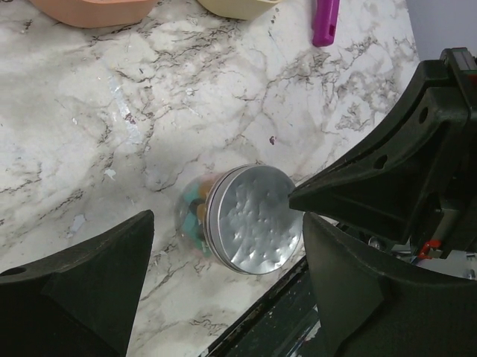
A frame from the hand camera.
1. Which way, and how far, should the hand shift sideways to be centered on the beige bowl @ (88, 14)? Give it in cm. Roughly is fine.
left by 9 centimeters
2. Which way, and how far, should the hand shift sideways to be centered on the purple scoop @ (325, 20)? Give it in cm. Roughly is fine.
right by 11 centimeters
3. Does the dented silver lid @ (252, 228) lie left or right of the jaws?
right
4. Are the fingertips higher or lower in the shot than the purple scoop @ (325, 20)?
lower
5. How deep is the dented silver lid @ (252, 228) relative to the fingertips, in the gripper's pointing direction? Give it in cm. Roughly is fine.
3 centimeters
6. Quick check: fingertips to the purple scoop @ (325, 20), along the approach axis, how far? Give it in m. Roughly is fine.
0.30 meters
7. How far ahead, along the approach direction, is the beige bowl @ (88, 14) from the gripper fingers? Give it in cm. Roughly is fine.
13 centimeters
